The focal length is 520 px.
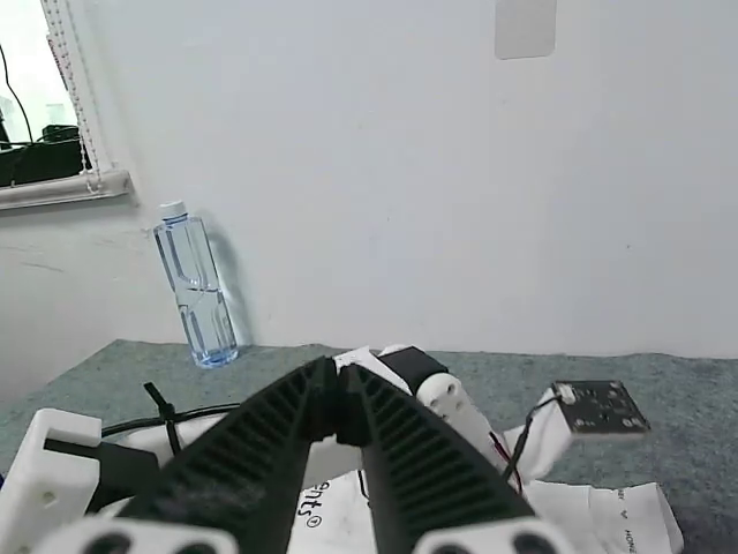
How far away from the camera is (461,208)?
23.16 inches

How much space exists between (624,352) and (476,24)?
0.385 meters

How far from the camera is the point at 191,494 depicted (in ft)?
0.281

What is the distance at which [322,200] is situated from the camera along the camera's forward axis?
0.646 meters

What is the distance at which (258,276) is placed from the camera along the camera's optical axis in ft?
2.361

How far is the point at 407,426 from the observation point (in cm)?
10.6

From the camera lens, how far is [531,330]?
61.3 cm

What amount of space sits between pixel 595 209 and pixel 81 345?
83.7cm

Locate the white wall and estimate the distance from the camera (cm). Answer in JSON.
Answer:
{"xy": [460, 172], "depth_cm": 57.5}

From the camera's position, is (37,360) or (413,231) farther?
(37,360)

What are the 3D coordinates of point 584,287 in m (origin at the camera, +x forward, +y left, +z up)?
(0.574, -0.224, -0.011)

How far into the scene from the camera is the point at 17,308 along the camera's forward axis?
916 millimetres

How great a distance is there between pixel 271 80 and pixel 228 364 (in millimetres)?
374

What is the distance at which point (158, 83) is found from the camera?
670 mm

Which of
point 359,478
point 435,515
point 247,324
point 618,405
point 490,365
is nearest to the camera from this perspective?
point 435,515

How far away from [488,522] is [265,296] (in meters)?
0.671

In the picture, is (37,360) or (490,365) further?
(37,360)

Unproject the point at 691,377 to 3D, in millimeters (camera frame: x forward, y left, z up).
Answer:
(527, -313, -101)
